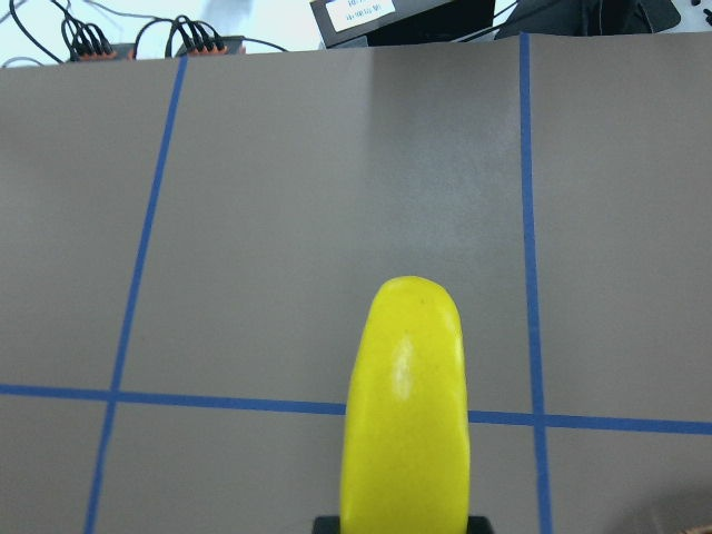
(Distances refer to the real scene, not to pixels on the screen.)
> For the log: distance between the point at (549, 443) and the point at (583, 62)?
39.0 centimeters
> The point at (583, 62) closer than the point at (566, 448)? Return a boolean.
False
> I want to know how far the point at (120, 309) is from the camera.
53.4 centimeters
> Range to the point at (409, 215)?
51.9 centimeters
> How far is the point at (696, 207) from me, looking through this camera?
47.7 centimeters
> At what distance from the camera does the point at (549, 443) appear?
43.3 centimeters
